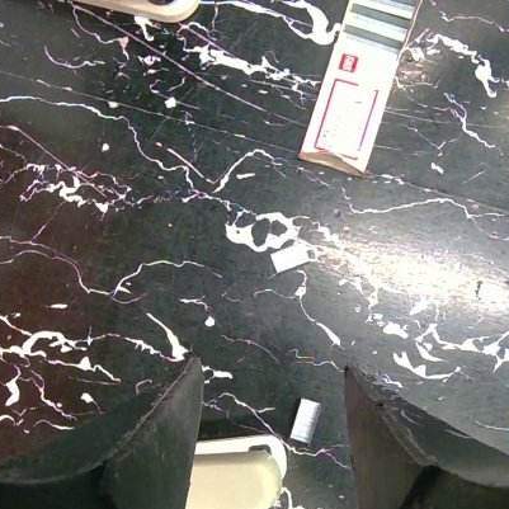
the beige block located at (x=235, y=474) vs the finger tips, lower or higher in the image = lower
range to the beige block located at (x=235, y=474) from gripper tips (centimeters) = 12.0
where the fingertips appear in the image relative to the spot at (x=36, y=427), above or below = above
